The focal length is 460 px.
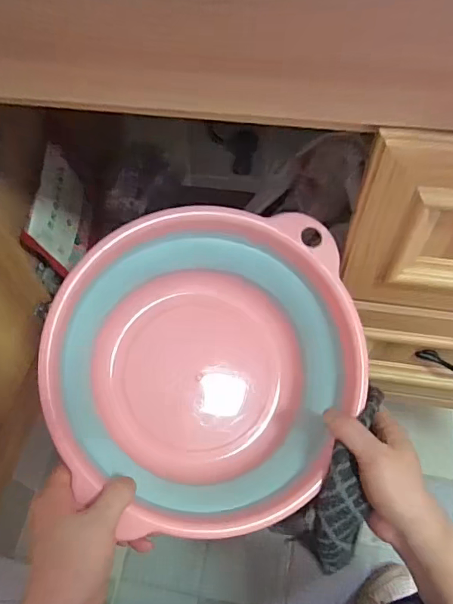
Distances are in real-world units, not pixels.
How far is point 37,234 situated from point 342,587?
0.754 meters

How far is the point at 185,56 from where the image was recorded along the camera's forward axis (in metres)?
0.500

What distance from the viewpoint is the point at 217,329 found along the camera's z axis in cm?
47.7

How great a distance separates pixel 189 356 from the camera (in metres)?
0.473

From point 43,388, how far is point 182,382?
156 mm

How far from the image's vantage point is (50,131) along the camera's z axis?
68.4 cm

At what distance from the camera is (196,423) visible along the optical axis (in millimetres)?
470

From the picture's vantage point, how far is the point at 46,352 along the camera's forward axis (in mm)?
359

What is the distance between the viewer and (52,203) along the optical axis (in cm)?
61.3

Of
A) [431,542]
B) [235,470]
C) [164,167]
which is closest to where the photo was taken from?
[431,542]

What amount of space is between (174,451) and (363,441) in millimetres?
194

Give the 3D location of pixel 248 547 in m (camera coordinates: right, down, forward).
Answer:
(0.041, 0.458, 0.788)

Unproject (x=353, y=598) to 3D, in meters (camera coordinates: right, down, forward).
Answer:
(0.226, 0.530, 0.748)

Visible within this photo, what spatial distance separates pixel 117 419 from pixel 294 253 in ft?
0.750

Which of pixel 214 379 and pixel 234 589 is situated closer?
pixel 214 379

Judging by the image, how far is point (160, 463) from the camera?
0.454 meters

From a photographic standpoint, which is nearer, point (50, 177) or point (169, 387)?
point (169, 387)

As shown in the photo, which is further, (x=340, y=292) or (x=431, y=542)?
(x=340, y=292)

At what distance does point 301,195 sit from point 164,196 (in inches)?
10.69

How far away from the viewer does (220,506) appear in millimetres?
398

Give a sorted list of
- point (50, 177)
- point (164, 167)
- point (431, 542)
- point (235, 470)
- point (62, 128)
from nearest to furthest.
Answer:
point (431, 542), point (235, 470), point (50, 177), point (62, 128), point (164, 167)

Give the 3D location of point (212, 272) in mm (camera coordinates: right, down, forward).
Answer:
(-15, -22, 466)

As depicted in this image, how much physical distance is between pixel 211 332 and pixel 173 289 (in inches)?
2.26
